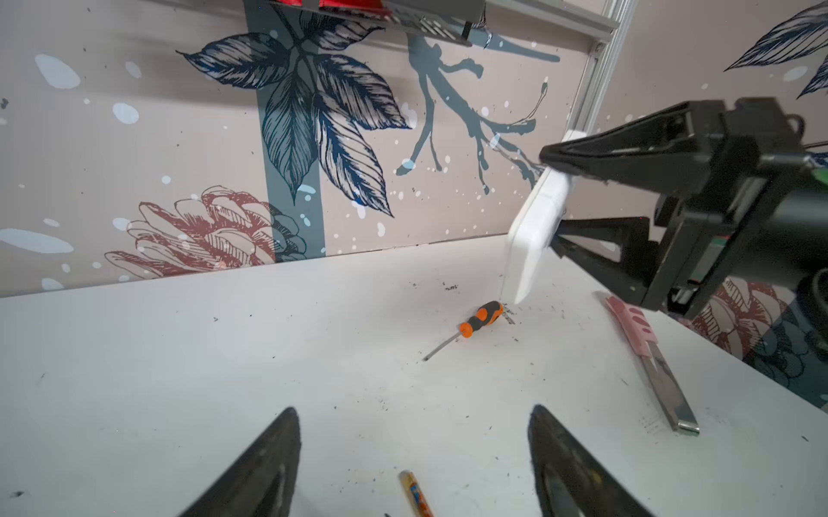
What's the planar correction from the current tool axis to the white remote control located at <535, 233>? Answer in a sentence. In the gripper frame, pointing the fingers straight at the white remote control located at <535, 233> calls for a shift of 6.3 cm right and 3.1 cm up.
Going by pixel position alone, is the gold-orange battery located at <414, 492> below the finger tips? Yes.
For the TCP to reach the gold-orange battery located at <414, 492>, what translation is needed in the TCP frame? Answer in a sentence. The gold-orange battery located at <414, 492> is 0.4 cm right, 17.9 cm down and 6.7 cm forward.
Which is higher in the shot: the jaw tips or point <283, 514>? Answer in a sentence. In the shot, the jaw tips appear higher than point <283, 514>.
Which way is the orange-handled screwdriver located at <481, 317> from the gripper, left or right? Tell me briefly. Right!
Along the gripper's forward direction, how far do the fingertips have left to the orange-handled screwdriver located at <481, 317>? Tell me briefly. Roughly 26.1 cm.
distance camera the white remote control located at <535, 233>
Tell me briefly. Maybe 14.4 cm.
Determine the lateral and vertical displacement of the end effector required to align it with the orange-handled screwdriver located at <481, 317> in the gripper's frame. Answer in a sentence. The in-plane displacement from the gripper axis to the orange-handled screwdriver located at <481, 317> amounts to 10.0 cm right and 16.9 cm down.
